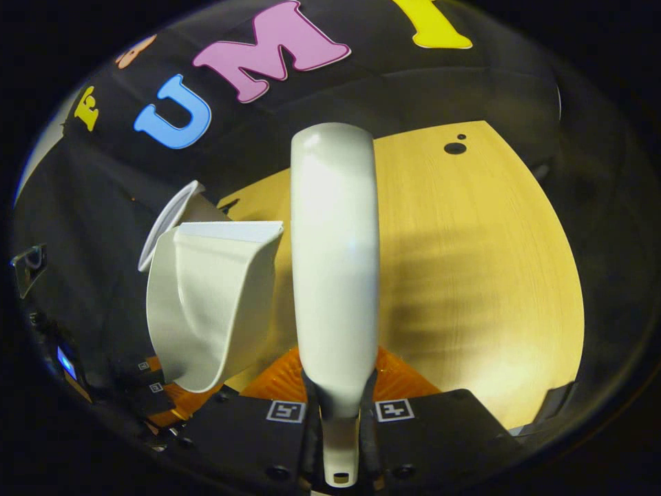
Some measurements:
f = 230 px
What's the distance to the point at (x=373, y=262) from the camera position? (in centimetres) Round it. 10 centimetres.
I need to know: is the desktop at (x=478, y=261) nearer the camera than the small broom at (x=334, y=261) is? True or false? False.
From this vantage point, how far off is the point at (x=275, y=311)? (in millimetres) 411 millimetres.
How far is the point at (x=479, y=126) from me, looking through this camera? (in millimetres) 446 millimetres.
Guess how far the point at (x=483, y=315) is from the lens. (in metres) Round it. 0.24 metres.
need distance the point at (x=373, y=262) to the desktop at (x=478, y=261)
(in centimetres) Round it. 28 centimetres.
